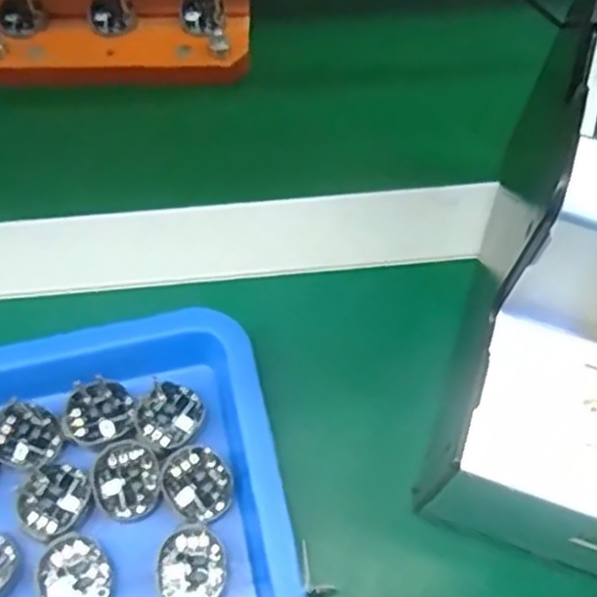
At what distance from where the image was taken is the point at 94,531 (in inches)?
11.10

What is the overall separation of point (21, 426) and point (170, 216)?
11.6cm

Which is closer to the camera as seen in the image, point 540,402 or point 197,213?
point 540,402

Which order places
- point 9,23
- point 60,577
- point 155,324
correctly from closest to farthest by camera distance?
point 60,577 < point 155,324 < point 9,23

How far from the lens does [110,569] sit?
0.911ft

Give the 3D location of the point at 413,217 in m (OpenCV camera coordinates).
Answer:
(0.055, -0.039, 0.358)

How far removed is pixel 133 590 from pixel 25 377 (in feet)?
0.300

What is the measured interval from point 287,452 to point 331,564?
4.9 centimetres

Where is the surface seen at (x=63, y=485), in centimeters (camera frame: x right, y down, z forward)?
(-8.9, 7.0, 28.8)

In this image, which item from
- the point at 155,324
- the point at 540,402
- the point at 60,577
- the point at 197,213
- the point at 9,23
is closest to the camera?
the point at 540,402

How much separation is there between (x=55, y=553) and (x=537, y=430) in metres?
0.174

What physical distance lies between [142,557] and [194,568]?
0.020m

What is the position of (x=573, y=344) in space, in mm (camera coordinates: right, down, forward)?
(87, 14, 242)

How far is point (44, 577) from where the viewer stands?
0.897ft

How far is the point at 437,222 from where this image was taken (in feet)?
1.161

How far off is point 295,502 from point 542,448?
0.124 m

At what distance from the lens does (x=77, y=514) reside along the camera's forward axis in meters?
0.283

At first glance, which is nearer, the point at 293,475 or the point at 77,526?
the point at 77,526

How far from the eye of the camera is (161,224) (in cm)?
35.0

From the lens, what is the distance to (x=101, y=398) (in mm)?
303

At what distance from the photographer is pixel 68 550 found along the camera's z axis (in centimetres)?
27.8

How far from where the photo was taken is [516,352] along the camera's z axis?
9.51 inches

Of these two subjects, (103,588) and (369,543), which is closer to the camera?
(103,588)
